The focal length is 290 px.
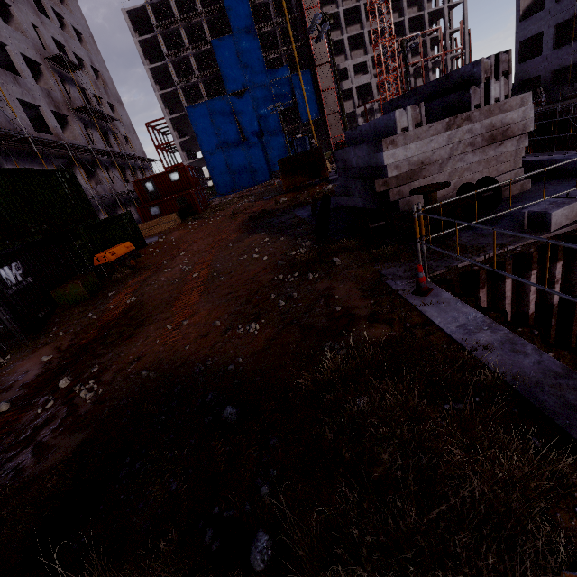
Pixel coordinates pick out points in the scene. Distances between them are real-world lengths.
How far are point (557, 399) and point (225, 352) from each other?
4.25 meters

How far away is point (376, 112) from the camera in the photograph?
5862cm

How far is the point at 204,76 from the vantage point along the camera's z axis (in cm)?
5538

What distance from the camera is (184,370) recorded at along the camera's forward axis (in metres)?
4.88

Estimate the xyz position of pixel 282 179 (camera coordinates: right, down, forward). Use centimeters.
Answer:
(-46, -861, 2286)

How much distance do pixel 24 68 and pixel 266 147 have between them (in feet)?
128

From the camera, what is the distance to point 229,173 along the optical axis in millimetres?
56812

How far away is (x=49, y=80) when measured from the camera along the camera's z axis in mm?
25391

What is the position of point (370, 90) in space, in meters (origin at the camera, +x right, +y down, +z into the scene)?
(17.18, -41.67, 60.75)

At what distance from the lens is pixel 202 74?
166 ft

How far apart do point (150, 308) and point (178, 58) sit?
61186mm

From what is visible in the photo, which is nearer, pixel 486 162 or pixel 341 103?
pixel 486 162

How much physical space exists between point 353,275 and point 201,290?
4234 millimetres

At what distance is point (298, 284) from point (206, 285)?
11.3ft

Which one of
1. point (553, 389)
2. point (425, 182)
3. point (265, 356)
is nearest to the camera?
point (553, 389)

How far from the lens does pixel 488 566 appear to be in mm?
1815

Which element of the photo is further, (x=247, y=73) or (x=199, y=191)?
(x=247, y=73)

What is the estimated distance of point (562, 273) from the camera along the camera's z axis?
17.9 feet

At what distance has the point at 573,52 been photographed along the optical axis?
27453 mm

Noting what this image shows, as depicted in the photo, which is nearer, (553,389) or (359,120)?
(553,389)

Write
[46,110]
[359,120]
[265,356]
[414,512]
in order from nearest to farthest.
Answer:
[414,512] → [265,356] → [46,110] → [359,120]

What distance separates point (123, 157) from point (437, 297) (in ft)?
132

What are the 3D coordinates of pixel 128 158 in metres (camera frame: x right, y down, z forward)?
(-19.81, -16.13, 35.72)
